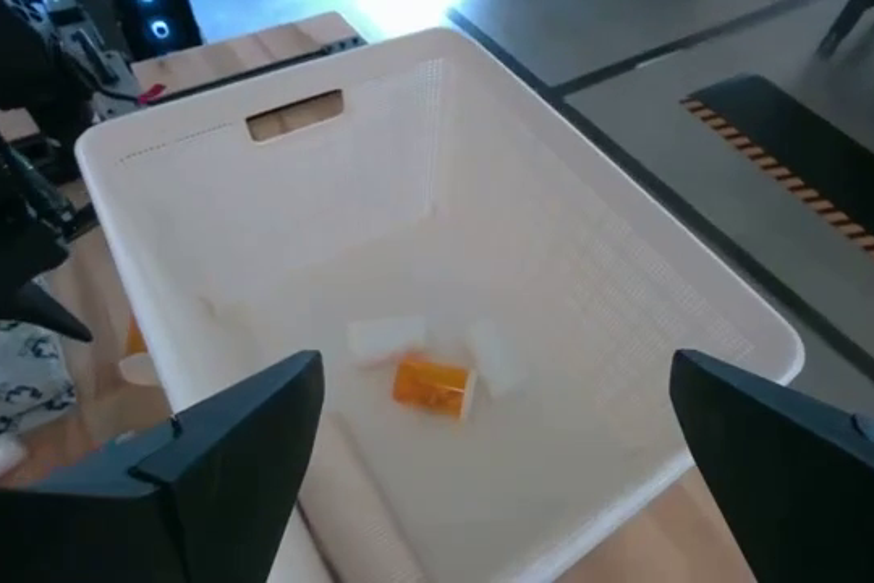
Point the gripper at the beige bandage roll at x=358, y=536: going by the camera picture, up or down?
Aiming the end effector at the beige bandage roll at x=358, y=536 requires, in the camera image, a move down.
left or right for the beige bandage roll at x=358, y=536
To bring the tool in line with the beige bandage roll at x=358, y=536, nudge it left.
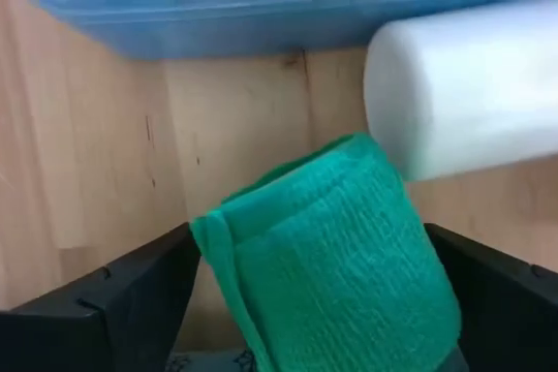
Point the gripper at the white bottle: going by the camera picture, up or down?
Aiming the end effector at the white bottle requires, in the camera image, a move up.
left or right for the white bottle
To bring the tool in line with the white bottle, nudge it right.
